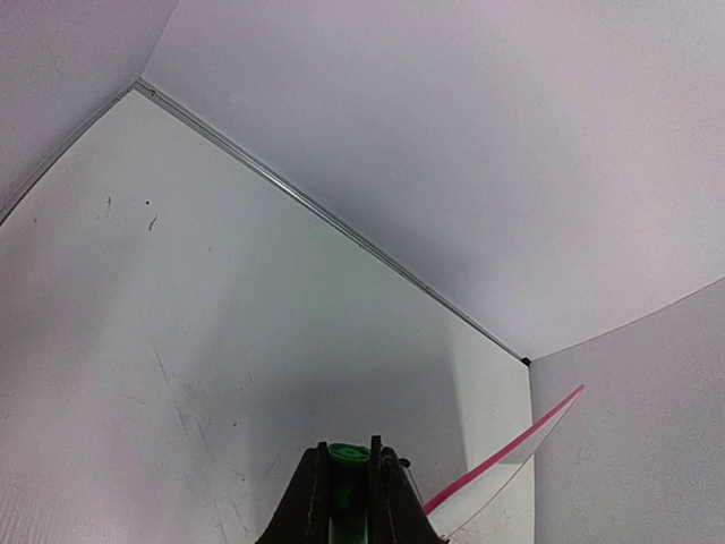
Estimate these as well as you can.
1. Which lies at the greater depth: the surface at (510, 377) or the surface at (90, 258)? Tell me briefly.
It would be the surface at (510, 377).
2. Which lies at the greater depth: the surface at (511, 34) or the surface at (602, 426)? Tell me briefly.
It would be the surface at (602, 426).
3. Which lies at the greater depth: the surface at (347, 510) or the surface at (657, 455)? Tell me briefly.
It would be the surface at (657, 455).
4. Camera distance of the surface at (341, 75)? Round it. Tell me briefly.
Around 50 centimeters.
5. Please determine how far apart the surface at (511, 34) and the surface at (602, 426) are. Round it. Tell me briefly.
Somewhere around 85 centimeters.
6. Estimate, in the real 3D scene, the distance from the surface at (341, 75) to the surface at (657, 455). Round it. Tell me briefly.
My estimate is 97 centimeters.
